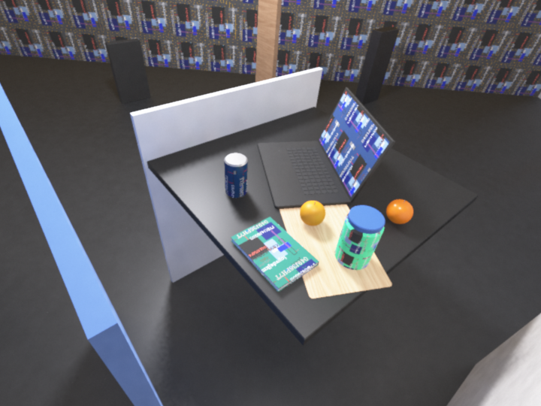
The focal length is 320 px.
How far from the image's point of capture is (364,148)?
3.105 ft

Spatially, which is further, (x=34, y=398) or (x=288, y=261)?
(x=34, y=398)

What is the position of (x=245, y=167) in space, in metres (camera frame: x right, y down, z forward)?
(-0.071, -0.101, 0.894)

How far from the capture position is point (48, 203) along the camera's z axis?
30.7 cm

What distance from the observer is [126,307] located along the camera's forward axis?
141.1cm

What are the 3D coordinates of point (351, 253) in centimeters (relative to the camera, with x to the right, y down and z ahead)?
(19.1, 12.0, 74.4)

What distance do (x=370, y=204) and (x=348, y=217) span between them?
11.48 inches

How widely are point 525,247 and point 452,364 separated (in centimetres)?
100.7

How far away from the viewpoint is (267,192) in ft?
3.231

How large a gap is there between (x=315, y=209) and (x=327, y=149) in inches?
14.57

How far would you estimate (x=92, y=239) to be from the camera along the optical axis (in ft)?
5.530

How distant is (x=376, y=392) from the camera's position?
4.002ft

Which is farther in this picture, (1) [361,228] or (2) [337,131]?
(2) [337,131]

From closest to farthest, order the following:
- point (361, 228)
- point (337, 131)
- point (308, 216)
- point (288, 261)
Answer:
point (361, 228) → point (288, 261) → point (308, 216) → point (337, 131)

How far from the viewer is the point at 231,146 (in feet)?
3.841

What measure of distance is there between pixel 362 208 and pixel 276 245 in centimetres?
23.2

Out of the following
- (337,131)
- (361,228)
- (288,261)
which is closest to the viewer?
(361,228)

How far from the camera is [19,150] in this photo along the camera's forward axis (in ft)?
1.206

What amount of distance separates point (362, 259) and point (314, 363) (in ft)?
2.460

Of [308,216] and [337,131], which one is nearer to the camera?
[308,216]

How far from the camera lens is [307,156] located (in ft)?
3.726

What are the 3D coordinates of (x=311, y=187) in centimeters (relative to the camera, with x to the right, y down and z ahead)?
(12.9, -4.8, 99.9)

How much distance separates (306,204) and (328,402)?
82.4 centimetres
